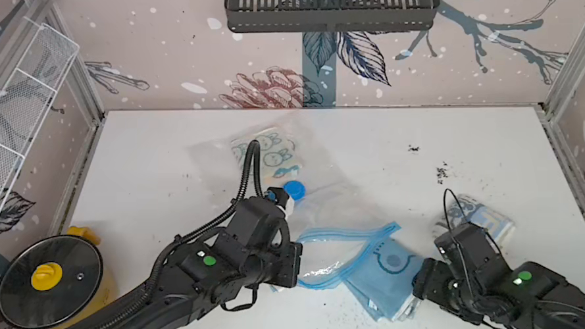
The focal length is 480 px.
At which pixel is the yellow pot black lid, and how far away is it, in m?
(50, 279), 0.791 m
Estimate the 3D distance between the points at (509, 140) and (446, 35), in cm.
30.5
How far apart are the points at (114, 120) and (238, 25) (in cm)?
49.1
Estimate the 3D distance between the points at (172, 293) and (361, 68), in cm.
81.7
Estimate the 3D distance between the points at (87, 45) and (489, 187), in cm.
97.1
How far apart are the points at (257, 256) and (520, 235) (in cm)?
59.8
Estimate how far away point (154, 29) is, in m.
1.09
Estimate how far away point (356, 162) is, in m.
1.11
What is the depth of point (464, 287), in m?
0.69
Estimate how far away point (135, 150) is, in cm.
117.8
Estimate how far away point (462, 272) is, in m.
0.65
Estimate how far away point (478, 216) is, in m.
0.99
